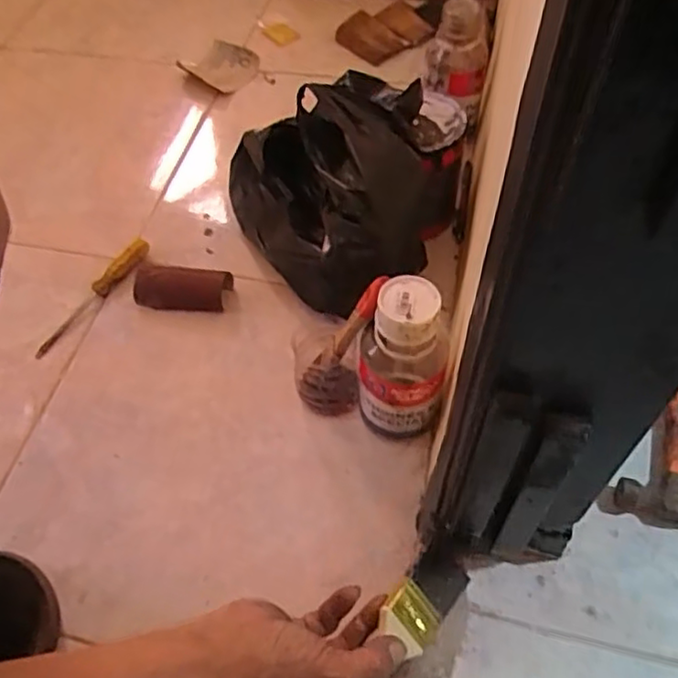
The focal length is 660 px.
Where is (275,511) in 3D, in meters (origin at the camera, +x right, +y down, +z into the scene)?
(-0.057, 0.154, 0.585)

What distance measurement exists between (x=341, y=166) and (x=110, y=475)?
36.4 cm

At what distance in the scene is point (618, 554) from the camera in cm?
54.1

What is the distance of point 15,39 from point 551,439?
110.2cm

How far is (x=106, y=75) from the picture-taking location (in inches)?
39.53

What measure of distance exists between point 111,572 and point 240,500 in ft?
0.403

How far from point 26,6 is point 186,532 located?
1.001 m

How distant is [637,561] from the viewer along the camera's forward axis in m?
0.538

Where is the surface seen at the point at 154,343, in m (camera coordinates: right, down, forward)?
(-0.196, 0.005, 0.686)

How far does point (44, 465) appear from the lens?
615 millimetres

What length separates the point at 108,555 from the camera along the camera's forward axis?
1.840ft

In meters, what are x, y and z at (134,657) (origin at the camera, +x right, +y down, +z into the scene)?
(-0.122, 0.189, 0.385)

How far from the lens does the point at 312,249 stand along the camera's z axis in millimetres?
680

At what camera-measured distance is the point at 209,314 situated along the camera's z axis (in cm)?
71.4

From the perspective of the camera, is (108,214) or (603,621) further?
(108,214)

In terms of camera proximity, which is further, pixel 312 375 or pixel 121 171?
pixel 121 171

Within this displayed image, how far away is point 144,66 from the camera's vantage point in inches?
39.45

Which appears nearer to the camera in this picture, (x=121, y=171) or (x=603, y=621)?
(x=603, y=621)

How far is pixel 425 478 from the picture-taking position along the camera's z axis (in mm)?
603

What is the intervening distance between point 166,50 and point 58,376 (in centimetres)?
59.8

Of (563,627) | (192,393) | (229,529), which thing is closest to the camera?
(563,627)

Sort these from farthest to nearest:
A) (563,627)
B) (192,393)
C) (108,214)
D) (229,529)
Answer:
(108,214) > (192,393) > (229,529) > (563,627)

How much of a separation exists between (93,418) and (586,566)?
465 millimetres
